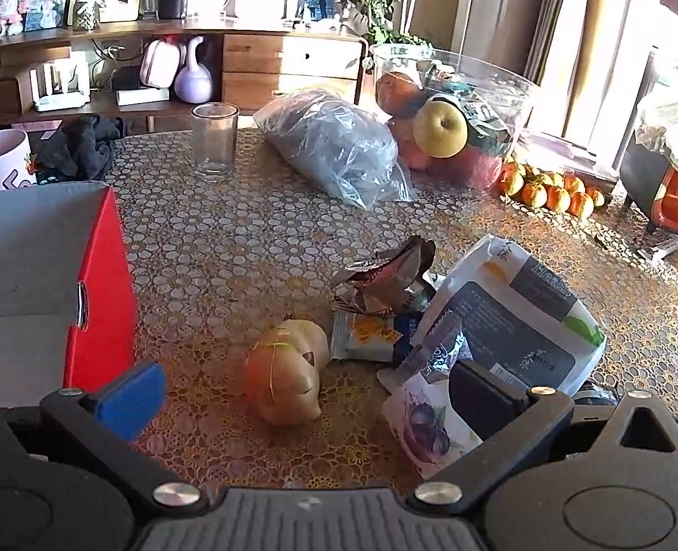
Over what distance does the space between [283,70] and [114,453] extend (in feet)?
5.379

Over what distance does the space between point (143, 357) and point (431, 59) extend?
21.80 inches

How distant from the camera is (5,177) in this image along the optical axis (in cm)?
31.1

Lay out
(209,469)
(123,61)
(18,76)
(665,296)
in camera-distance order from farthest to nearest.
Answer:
1. (123,61)
2. (18,76)
3. (665,296)
4. (209,469)

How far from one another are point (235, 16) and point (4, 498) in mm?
1928

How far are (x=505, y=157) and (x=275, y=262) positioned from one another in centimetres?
34.4

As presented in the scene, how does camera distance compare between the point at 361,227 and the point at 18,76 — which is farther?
the point at 18,76

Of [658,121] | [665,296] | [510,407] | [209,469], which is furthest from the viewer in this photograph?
[658,121]

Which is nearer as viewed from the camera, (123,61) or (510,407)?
(510,407)

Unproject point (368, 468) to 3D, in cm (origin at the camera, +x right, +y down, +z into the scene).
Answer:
(1.9, 11.5, 24.9)

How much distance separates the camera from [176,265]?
14.37 inches

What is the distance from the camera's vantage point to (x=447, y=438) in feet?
0.711

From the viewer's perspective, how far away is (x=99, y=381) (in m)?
0.183

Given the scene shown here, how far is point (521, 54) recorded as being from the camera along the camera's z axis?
4.746 feet

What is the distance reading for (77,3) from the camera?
124.0 centimetres

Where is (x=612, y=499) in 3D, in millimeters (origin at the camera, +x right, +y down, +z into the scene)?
(43, 35, 53)

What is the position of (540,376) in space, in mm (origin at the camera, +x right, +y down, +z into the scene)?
(123, 62, 248)

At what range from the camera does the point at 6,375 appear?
242 mm

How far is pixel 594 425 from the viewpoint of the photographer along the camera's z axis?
3.20 inches

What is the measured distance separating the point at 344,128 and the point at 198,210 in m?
0.175

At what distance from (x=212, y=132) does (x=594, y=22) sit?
1552 millimetres

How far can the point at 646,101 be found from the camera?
20.90 inches

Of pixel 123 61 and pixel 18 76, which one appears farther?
pixel 123 61
